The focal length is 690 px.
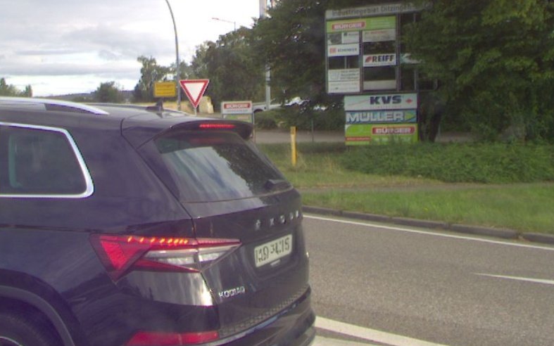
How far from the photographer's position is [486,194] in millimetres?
15838

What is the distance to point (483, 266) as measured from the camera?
8525 millimetres

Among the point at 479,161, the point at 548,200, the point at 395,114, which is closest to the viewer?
the point at 548,200

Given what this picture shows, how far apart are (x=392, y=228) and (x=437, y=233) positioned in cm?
66

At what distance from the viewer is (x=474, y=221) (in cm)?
1143

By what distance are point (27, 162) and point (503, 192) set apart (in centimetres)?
1414

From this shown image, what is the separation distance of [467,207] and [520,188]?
4.49 metres

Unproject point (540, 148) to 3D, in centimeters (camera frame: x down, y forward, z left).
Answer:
(-72, 2084, -700)

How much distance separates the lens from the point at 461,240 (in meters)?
10.3

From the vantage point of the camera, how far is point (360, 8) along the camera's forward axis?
26.0 metres

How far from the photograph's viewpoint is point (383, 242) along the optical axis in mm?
9938

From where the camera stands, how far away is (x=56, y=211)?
2.88 m

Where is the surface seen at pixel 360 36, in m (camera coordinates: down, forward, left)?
(-4.83, 26.21, -2.94)

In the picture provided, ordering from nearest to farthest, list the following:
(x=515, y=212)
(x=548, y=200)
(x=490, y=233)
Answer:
1. (x=490, y=233)
2. (x=515, y=212)
3. (x=548, y=200)

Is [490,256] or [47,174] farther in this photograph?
[490,256]

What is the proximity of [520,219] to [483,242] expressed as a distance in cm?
181

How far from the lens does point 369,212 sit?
12.4 metres

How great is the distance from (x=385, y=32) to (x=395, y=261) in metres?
18.5

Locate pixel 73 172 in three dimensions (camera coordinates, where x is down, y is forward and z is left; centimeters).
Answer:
(0, 324, 98)

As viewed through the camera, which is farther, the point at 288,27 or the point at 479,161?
the point at 288,27

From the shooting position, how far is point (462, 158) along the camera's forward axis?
783 inches

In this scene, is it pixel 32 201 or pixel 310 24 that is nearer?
pixel 32 201

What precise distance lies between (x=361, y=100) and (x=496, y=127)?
5.42 metres
